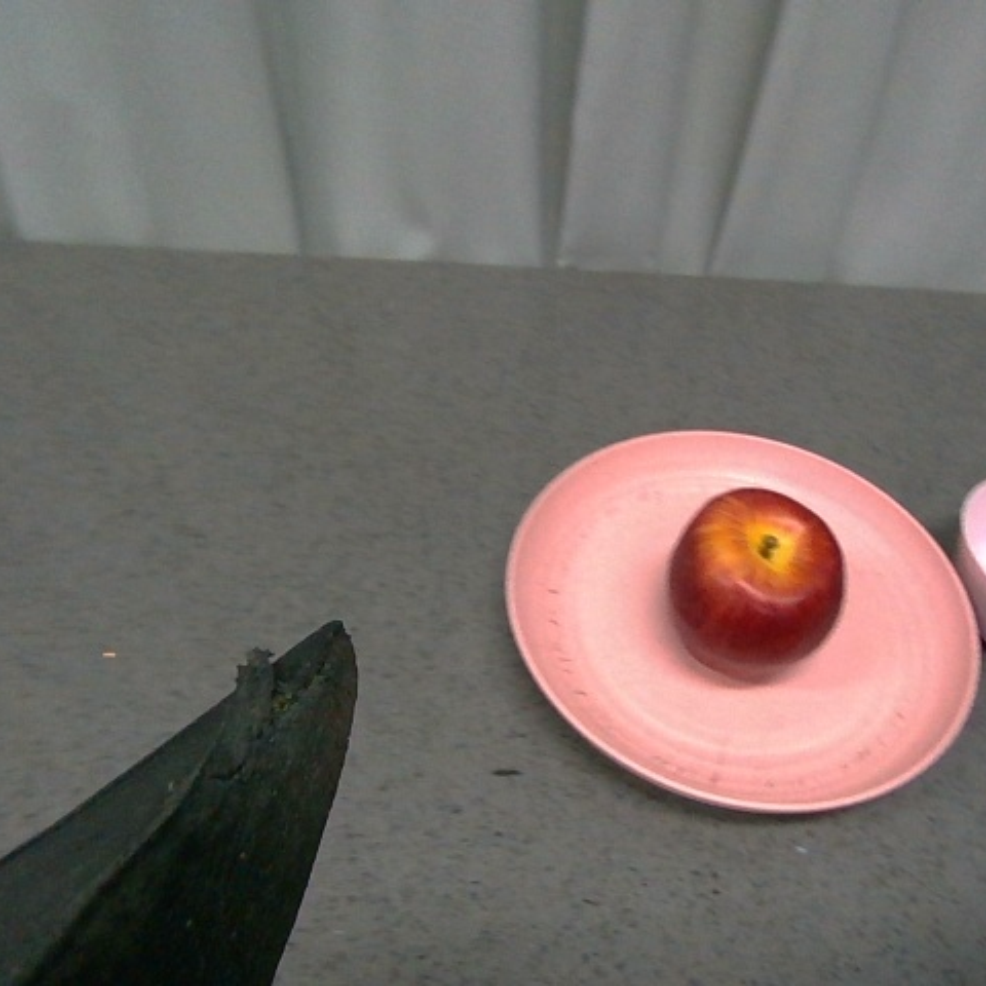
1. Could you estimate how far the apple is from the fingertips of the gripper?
24.9 centimeters
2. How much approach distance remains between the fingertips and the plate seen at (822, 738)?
18.6 centimeters
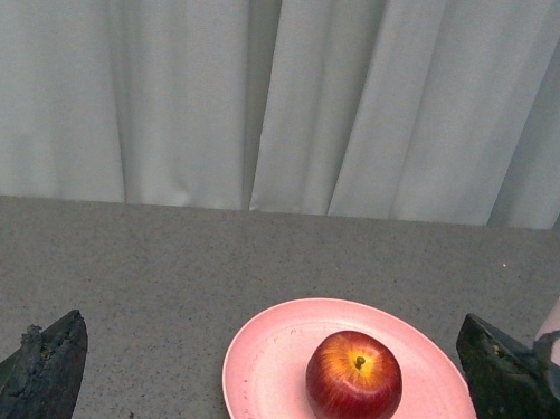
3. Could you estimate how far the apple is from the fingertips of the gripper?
27.7 centimeters
